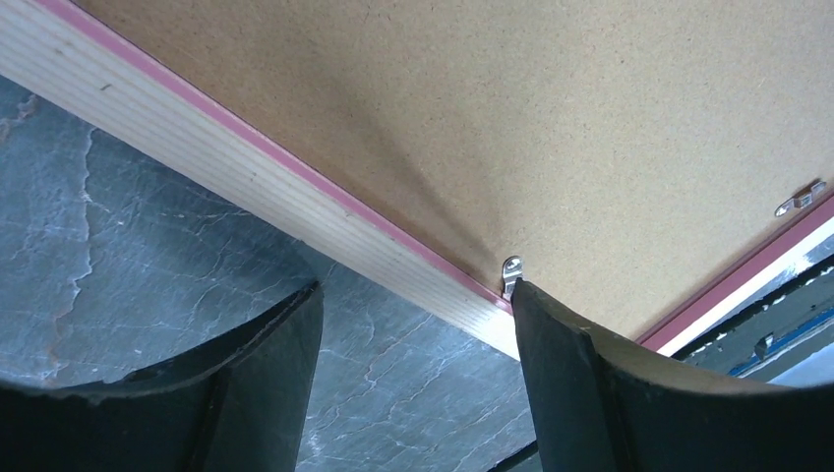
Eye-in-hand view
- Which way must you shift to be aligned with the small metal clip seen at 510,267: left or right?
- right
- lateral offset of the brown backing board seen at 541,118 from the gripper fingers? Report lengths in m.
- right by 0.037 m
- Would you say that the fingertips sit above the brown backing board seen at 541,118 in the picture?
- no
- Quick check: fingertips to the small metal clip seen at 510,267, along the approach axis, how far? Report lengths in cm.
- 1.2 cm
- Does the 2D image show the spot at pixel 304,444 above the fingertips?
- no
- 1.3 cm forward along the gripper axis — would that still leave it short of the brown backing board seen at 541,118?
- yes
